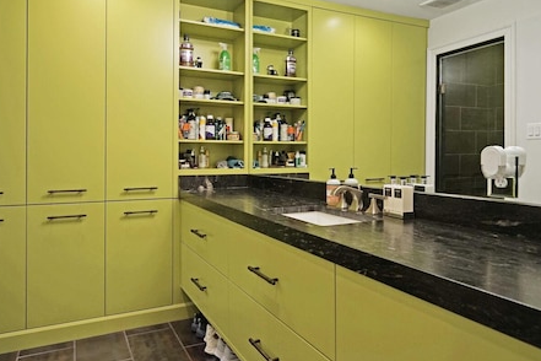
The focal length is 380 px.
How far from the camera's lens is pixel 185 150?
2743 mm

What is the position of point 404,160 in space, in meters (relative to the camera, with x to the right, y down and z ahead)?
(0.59, -0.09, 1.70)

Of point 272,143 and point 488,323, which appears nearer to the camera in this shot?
point 488,323

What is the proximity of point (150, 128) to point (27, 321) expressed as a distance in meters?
1.33

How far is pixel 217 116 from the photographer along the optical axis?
112 inches

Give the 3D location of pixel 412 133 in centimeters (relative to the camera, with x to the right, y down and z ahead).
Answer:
(63, -21, 170)

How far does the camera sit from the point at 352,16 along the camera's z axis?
2.02 m

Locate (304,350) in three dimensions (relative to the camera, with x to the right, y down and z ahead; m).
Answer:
(0.11, 0.53, 1.24)

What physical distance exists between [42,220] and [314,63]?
1.90m

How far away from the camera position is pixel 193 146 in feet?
9.10

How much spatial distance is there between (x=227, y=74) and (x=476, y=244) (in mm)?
2065

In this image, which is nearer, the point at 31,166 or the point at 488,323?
the point at 488,323

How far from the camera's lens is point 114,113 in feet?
7.73

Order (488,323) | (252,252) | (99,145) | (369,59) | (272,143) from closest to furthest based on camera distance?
(488,323) → (252,252) → (369,59) → (99,145) → (272,143)

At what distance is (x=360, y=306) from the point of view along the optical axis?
40.0 inches

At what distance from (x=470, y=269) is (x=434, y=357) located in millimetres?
200

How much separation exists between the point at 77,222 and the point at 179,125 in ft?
2.91

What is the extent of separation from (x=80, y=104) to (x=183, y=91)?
68 centimetres

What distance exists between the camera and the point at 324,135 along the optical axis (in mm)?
2285

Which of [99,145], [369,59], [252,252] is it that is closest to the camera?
[252,252]

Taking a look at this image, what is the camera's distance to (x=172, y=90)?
8.24 feet

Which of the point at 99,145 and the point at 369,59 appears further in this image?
the point at 99,145

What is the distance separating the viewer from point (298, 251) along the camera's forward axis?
4.13 feet
